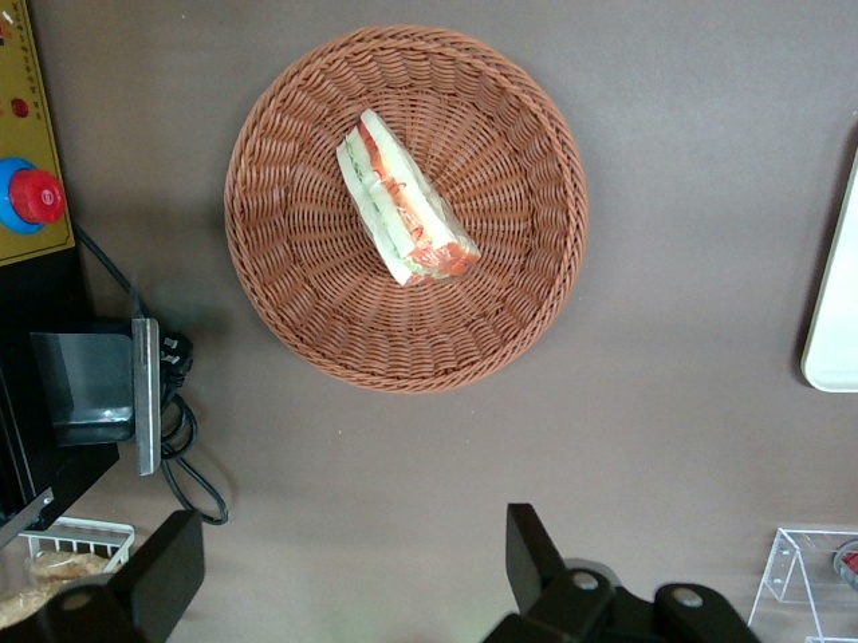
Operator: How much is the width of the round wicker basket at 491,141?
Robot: about 28.9 centimeters
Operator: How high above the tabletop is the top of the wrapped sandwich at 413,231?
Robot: about 13.2 centimeters
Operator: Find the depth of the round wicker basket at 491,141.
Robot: about 43.8 centimeters
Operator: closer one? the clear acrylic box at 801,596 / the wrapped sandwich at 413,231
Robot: the wrapped sandwich
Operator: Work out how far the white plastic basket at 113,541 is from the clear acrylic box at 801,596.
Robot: about 80.2 centimeters
